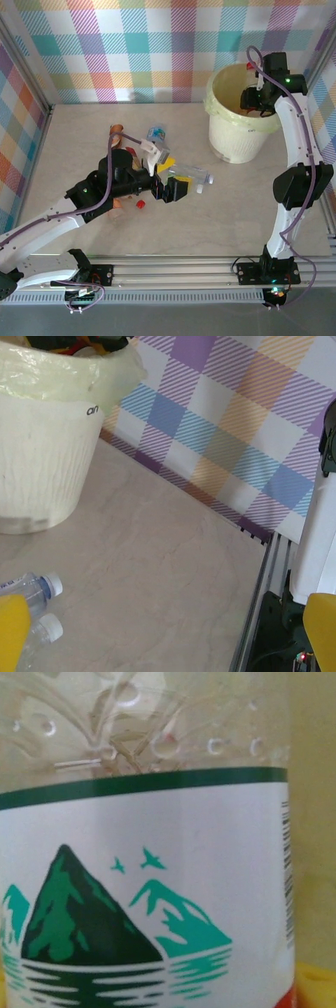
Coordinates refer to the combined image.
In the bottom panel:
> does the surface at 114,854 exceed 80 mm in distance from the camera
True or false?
false
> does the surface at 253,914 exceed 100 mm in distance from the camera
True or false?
false
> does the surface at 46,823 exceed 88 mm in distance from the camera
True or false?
false
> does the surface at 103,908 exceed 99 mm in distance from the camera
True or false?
false
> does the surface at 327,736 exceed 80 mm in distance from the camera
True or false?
true
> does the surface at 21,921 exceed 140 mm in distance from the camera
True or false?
false
